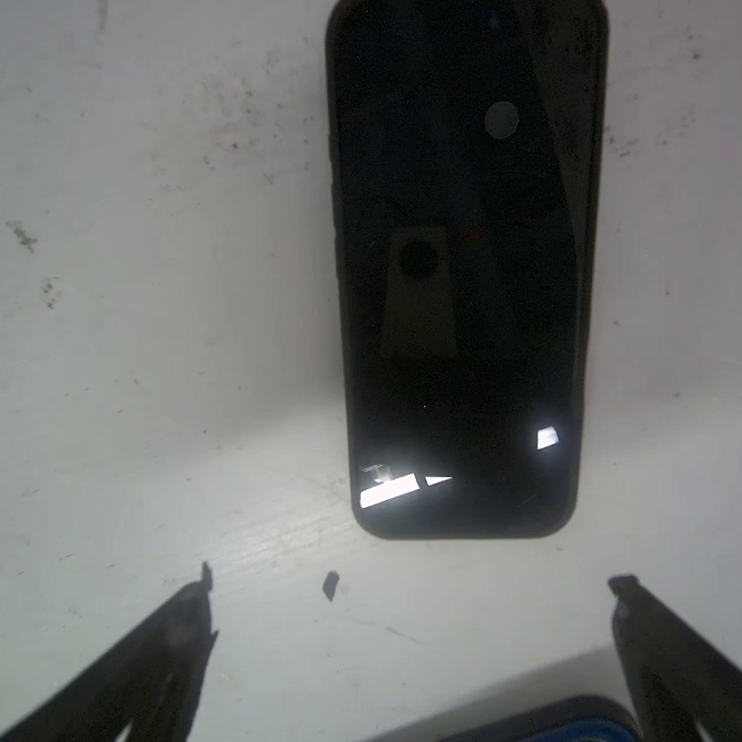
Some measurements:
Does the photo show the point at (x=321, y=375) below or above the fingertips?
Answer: above
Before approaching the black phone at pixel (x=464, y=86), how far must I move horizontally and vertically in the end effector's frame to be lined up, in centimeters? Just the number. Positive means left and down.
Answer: -1.6, -10.2
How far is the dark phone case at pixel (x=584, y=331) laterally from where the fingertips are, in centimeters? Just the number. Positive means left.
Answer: -5.7
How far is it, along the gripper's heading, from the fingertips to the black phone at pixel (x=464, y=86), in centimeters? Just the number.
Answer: 7.7
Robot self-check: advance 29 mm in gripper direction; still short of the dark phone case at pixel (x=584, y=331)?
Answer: yep
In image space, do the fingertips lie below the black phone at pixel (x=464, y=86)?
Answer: yep
